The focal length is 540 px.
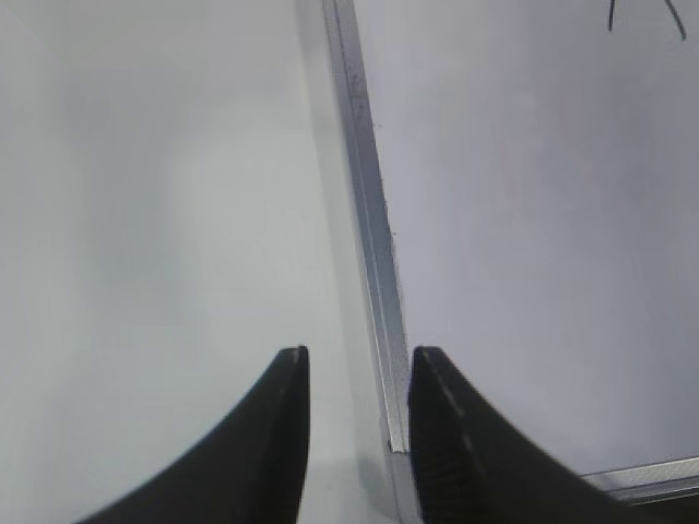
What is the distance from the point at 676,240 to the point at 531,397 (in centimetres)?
13.2

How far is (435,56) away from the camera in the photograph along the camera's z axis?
0.336 m

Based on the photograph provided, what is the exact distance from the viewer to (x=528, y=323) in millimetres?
326

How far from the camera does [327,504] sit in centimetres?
31.9

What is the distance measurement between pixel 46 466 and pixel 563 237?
33.5 centimetres

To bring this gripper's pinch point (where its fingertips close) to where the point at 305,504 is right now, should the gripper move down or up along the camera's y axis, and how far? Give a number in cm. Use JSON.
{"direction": "down", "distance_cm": 11.9}

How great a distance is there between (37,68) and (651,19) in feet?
1.253

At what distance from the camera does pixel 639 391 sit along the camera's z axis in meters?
0.326

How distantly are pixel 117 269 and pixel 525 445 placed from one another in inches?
11.59

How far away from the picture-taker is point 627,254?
331 millimetres

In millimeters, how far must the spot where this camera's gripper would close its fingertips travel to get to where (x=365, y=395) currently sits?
210

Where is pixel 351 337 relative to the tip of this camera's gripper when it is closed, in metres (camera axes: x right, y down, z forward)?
(-0.002, 0.021, 0.204)

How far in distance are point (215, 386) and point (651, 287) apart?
27.0cm

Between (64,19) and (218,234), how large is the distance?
163 mm

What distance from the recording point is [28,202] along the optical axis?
324 mm

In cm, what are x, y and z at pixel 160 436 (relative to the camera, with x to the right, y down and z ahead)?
(-11.1, 11.3, 31.8)

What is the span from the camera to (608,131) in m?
0.335

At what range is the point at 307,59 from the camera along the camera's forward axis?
33.4 centimetres

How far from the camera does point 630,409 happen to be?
325 mm

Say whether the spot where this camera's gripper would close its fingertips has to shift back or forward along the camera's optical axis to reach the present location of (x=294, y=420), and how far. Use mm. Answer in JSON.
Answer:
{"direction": "back", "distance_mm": 25}

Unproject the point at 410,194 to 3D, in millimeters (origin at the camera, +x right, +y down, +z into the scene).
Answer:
(37, -30, 329)

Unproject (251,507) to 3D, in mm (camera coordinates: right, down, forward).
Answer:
(-11, 31, 64)
